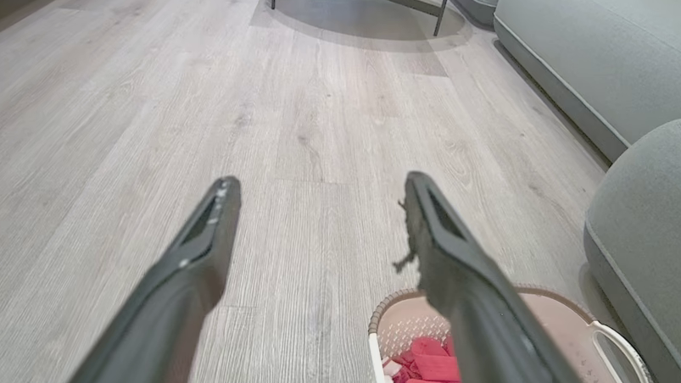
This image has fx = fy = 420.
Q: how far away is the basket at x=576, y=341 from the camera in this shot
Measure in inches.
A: Depth: 21.7 in.
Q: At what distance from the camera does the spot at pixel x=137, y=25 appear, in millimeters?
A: 1412 mm.
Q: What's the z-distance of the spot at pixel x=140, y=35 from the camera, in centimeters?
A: Roughly 135.9 cm from the viewpoint.
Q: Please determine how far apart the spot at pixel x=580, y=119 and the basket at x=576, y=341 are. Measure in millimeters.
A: Approximately 786 mm.
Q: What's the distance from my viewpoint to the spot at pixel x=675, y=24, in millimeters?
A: Around 931 mm.
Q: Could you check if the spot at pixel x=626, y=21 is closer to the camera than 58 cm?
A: no
